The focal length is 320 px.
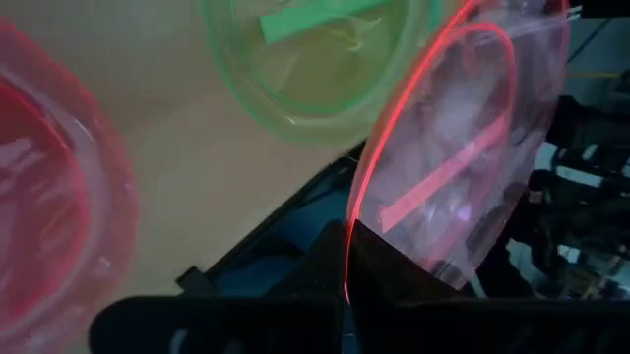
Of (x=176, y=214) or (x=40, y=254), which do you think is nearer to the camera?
(x=40, y=254)

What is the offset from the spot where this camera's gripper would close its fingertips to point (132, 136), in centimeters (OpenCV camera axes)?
(-16.8, -5.7, 16.0)

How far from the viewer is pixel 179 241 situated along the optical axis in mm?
335

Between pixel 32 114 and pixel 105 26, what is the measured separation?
0.267 ft

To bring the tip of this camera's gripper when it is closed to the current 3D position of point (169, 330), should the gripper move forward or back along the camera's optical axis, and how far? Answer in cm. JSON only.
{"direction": "back", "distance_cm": 7.5}

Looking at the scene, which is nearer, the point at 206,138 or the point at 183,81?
the point at 183,81

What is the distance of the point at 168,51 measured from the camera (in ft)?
0.865

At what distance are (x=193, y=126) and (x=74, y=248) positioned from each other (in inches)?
5.75

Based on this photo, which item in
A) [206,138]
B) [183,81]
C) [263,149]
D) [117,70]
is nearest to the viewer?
[117,70]

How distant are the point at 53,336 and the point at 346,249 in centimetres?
34.5

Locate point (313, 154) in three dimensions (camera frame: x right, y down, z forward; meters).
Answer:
(-0.005, -0.032, 0.406)

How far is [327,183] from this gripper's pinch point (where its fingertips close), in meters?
0.332

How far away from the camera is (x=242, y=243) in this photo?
0.389 metres

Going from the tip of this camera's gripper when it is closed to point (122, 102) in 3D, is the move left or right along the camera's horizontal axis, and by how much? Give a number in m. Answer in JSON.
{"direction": "left", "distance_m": 0.168}

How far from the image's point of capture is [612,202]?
1.659 feet

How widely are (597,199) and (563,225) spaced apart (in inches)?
2.54

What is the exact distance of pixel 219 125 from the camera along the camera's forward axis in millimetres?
315

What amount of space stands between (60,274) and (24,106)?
144mm

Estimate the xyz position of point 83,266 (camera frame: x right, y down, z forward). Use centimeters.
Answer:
(-20.9, 7.7, 28.1)

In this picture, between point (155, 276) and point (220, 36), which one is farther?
point (155, 276)

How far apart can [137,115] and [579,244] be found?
66.3 centimetres

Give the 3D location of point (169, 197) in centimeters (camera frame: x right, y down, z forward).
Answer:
(-14.4, 1.6, 31.0)

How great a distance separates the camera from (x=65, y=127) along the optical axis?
0.780ft

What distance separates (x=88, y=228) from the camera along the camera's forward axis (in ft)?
0.893

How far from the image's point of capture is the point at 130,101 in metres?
0.259

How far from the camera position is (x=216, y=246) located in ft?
1.202

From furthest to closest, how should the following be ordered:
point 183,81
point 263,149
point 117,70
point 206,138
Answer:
point 263,149
point 206,138
point 183,81
point 117,70
